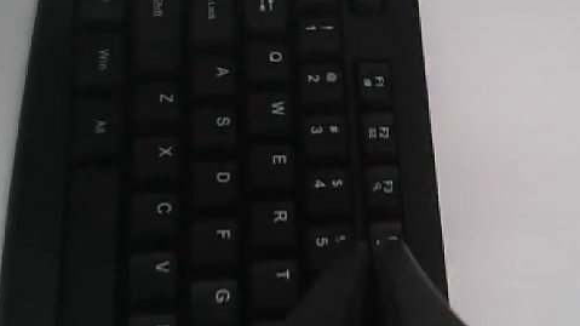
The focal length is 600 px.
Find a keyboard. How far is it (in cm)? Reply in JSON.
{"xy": [218, 186], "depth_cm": 20.5}
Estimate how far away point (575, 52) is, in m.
0.252
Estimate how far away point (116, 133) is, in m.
0.207
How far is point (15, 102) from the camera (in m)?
0.224
